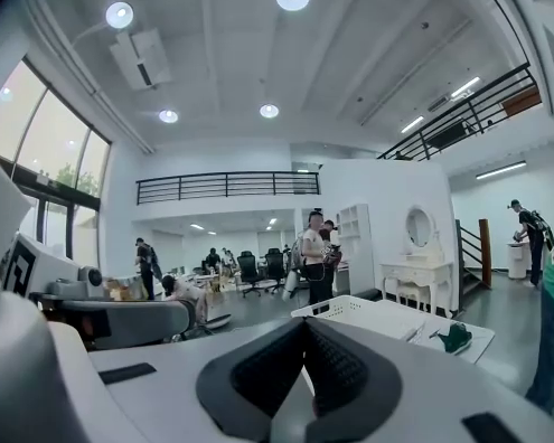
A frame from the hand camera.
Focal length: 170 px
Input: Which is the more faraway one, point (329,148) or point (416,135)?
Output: Point (329,148)
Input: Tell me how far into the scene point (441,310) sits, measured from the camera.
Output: 140 cm
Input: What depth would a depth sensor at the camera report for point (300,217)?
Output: 498 cm
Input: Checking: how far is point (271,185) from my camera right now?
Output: 502 cm
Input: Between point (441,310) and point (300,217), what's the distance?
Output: 406 cm
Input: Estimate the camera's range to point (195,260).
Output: 529 cm
